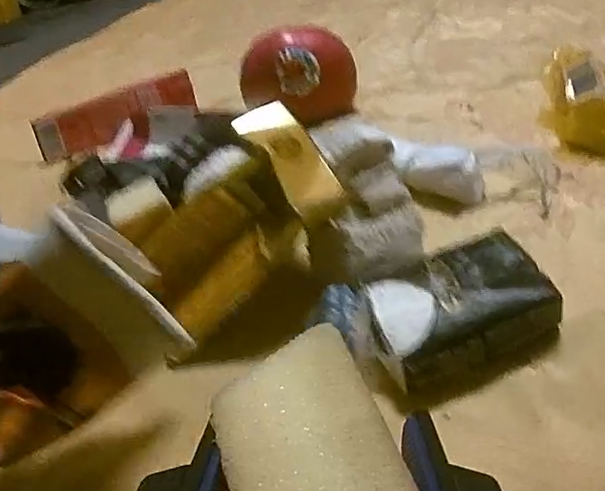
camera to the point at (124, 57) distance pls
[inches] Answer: 27.8 in
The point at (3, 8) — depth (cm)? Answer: 161.5 cm
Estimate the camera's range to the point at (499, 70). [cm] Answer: 41.7 cm
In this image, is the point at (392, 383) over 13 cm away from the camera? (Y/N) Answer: Y
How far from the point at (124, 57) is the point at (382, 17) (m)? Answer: 0.350 m
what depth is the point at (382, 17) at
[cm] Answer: 65.0 cm
